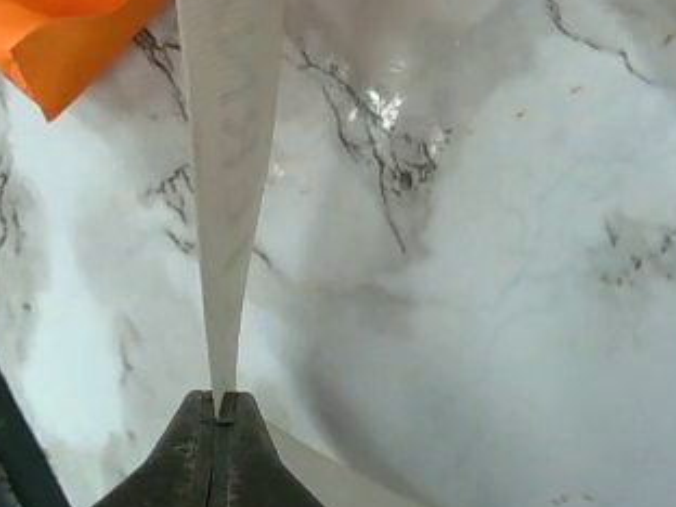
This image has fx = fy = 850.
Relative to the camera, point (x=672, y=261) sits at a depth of 14.0 centimetres.
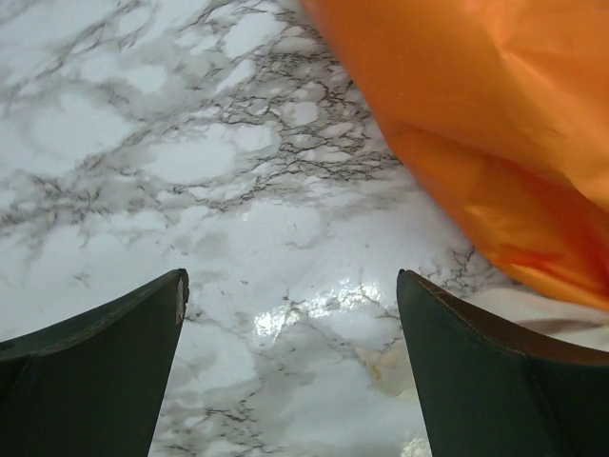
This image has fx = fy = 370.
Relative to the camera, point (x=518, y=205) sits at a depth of 19.3 centimetres.
